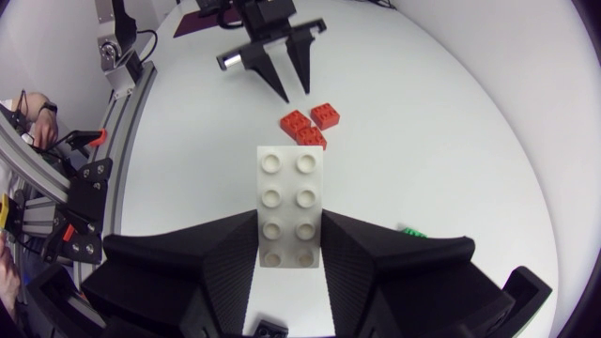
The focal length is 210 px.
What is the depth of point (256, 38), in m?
0.247
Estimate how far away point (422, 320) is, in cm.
2.7
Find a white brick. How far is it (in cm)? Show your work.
Location: (292, 188)
Edge pixels: (256, 207), (321, 207)
Apparent size = 321 − 256 = 65 px
True size ≈ 3.3 cm
Distance = focal length × true size / apparent size = 210 × 3.3 / 65 = 10.7 cm
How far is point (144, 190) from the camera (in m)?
0.257
